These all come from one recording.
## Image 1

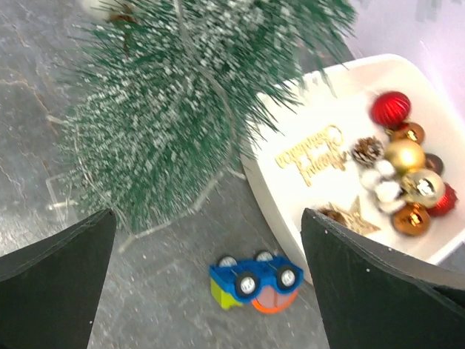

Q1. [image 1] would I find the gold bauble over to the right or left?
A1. Right

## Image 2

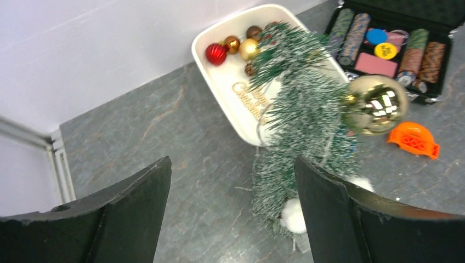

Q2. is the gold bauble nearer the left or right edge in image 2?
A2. Right

